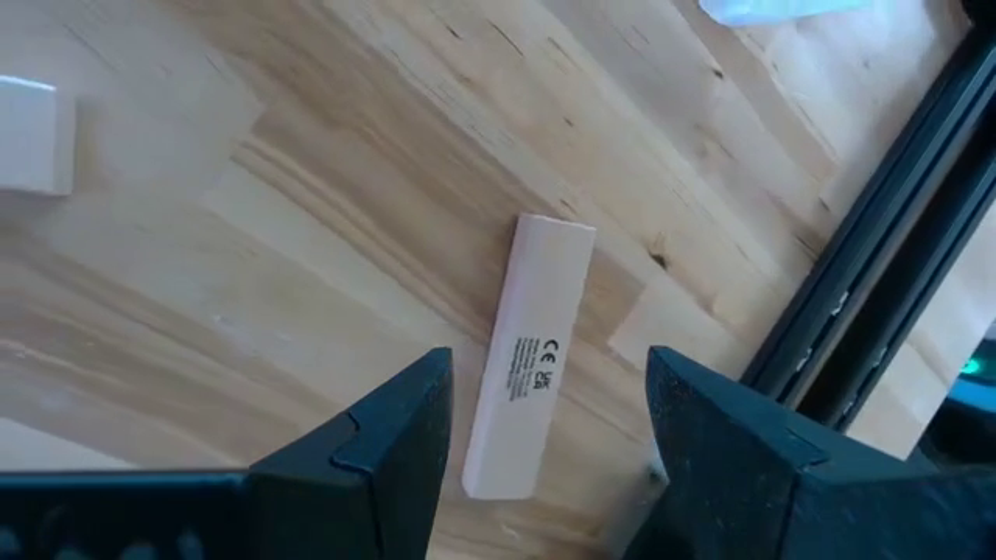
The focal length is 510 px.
Operator: For pointing straight at the small pale cube at [36, 106], is the needed shift up or down in the camera frame?
Robot: Up.
Operator: How far into the scene is the small pale cube at [36, 106], counting from the camera? Report lengths in inches.
Robot: 5 inches.
Operator: Should the end effector go left or right so it's aligned with the small pale cube at [36, 106]?
Robot: Left.
